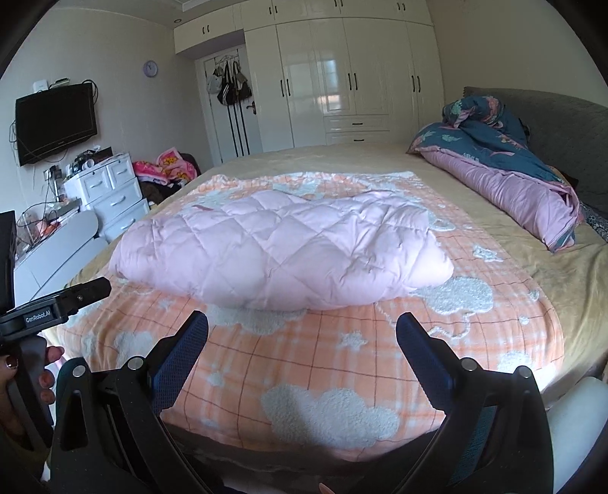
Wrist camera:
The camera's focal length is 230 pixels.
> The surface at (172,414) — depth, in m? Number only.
0.222
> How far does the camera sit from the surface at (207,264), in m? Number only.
0.305
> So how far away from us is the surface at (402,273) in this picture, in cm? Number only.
25.0
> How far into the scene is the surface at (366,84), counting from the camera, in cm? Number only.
220.1
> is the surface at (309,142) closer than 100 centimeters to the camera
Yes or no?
no
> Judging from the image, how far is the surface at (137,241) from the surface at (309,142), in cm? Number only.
271.2
